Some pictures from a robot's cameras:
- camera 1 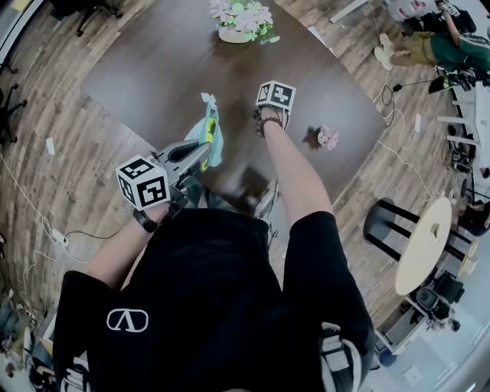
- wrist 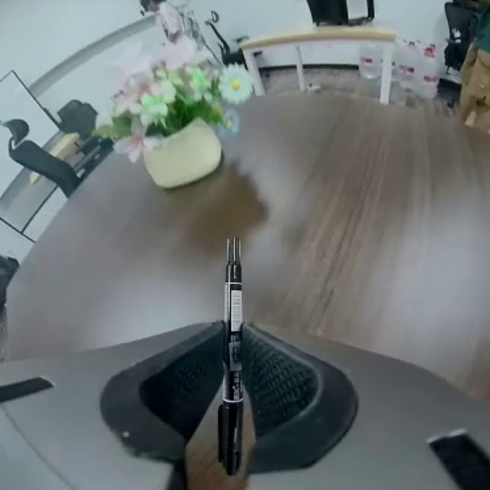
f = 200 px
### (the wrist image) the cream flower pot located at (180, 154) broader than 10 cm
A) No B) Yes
A)

